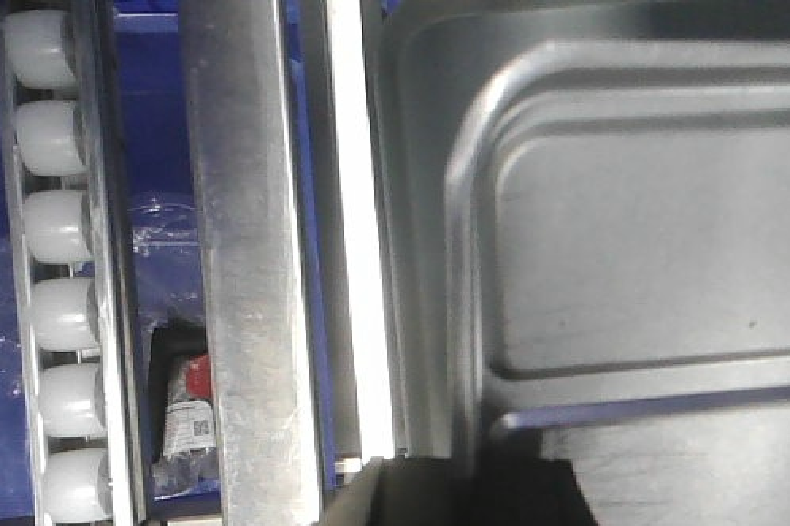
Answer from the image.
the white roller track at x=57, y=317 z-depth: 32.7cm
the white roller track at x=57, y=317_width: 2.6cm
